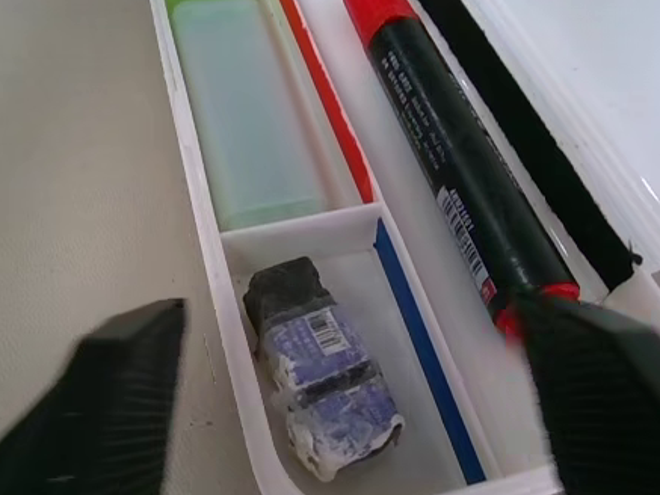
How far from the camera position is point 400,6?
0.551ft

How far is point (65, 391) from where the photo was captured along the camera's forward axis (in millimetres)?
72

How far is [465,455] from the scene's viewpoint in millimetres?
113

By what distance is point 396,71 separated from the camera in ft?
0.52

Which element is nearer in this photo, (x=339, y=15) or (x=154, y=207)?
(x=154, y=207)

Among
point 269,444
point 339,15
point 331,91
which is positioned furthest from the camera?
point 339,15

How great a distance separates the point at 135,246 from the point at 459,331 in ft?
0.26

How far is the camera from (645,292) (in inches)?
4.84

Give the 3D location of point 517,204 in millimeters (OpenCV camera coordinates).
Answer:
(41, -9, 131)

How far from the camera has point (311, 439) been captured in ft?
0.33

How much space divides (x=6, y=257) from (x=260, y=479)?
0.09 m

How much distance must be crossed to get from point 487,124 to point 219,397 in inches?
3.95

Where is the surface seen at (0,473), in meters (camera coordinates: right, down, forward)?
(-0.037, 0.025, 0.064)

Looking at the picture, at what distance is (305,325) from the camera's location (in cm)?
11.4

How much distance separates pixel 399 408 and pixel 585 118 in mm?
81

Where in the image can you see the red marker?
(456, 178)

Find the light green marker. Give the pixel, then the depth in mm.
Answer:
[236, 89], 155 mm

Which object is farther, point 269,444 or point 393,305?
point 393,305

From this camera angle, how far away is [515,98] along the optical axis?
0.501ft
